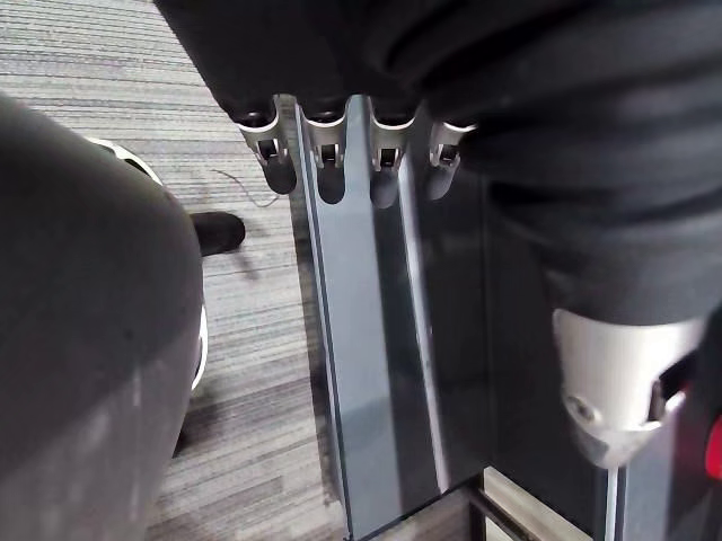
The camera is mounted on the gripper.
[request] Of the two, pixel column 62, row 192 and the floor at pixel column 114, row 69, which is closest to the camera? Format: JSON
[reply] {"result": "pixel column 62, row 192"}
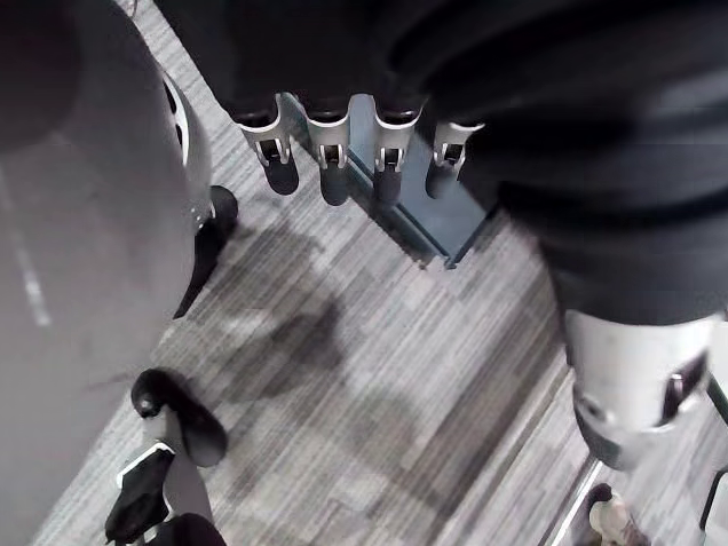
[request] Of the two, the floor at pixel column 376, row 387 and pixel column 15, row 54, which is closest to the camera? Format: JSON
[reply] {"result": "pixel column 15, row 54"}
